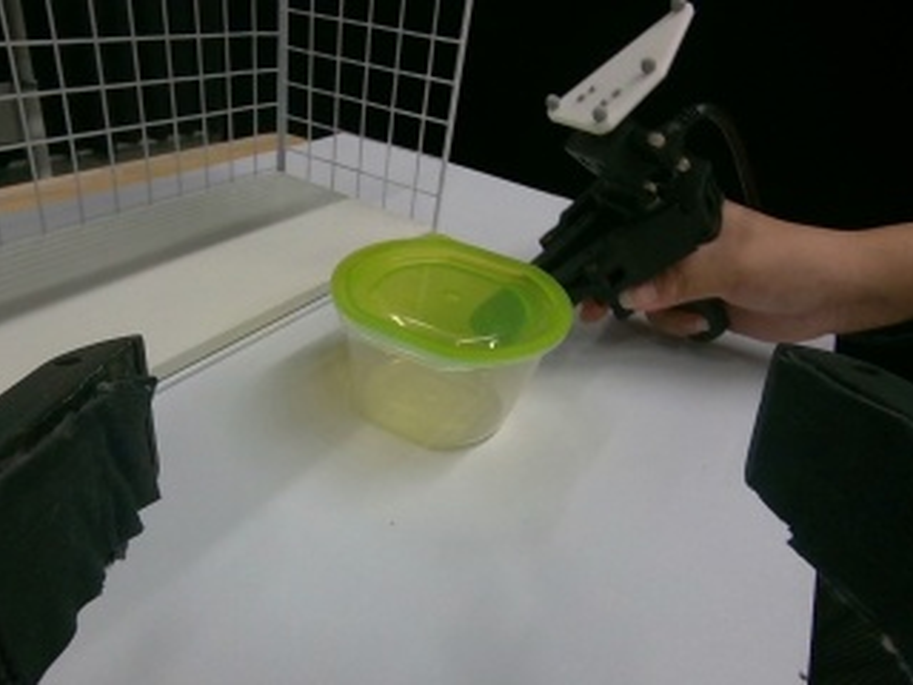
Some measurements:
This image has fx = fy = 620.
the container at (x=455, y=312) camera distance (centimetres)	30.9
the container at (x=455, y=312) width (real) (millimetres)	85
